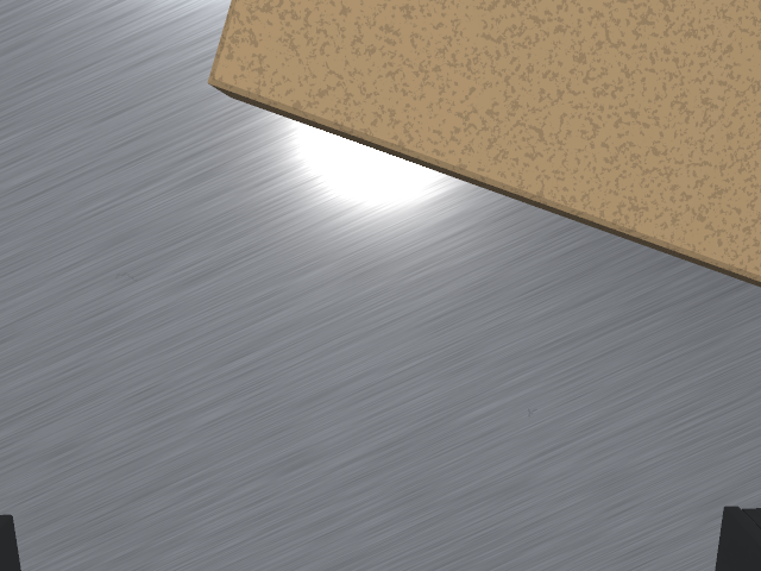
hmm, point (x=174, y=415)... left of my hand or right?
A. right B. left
B
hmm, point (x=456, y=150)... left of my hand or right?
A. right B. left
A
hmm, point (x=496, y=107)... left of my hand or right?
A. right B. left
A
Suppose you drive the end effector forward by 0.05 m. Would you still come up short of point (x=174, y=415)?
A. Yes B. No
B
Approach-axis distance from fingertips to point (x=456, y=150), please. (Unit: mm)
17 mm
